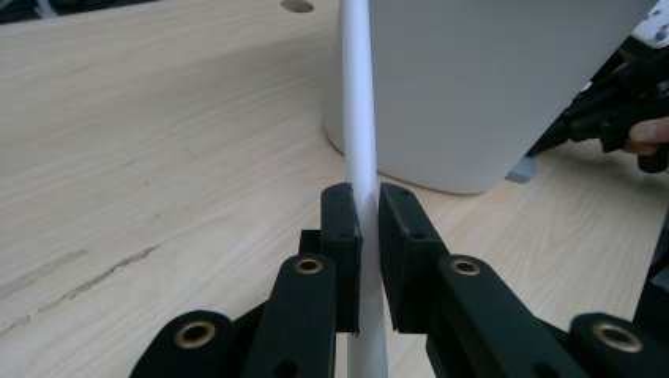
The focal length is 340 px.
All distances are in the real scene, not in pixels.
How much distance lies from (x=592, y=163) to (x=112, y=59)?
525 mm

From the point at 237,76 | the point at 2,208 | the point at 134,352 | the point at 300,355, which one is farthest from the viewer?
the point at 237,76

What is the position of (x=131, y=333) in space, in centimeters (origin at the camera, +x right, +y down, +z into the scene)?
(-11.4, 8.1, 19.2)

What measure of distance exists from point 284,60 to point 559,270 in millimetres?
347

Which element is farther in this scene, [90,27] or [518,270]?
[90,27]

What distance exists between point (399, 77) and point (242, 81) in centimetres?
19.1

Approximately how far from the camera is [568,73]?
0.710 ft

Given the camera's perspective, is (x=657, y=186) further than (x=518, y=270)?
Yes

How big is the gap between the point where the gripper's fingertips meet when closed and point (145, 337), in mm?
159

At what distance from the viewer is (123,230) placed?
231 mm

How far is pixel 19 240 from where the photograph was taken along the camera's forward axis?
0.705 ft

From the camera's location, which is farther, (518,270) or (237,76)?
(237,76)

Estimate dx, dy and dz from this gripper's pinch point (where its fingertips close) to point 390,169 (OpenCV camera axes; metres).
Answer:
(0.039, -0.025, 0.184)

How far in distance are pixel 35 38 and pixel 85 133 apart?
166 mm

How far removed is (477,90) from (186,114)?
247 millimetres

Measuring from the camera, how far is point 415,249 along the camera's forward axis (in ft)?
0.252

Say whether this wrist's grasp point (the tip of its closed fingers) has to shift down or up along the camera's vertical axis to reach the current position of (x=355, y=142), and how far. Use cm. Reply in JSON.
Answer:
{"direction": "up", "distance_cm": 2.4}

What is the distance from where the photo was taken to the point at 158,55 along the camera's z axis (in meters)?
0.368

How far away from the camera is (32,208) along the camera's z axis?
0.230m

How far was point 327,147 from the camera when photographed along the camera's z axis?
31.8cm

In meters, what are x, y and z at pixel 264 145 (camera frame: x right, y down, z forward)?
(-0.063, -0.039, 0.305)

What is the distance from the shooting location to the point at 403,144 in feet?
0.911

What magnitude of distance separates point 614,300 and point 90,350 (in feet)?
1.166

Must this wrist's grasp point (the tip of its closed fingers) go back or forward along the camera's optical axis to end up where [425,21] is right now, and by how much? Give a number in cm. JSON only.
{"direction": "forward", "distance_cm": 9.8}

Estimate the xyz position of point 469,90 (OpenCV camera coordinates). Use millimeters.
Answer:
(92, -68, 234)

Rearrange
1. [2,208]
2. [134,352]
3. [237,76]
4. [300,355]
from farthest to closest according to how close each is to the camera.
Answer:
[237,76] → [2,208] → [134,352] → [300,355]

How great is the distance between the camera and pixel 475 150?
26.7 cm
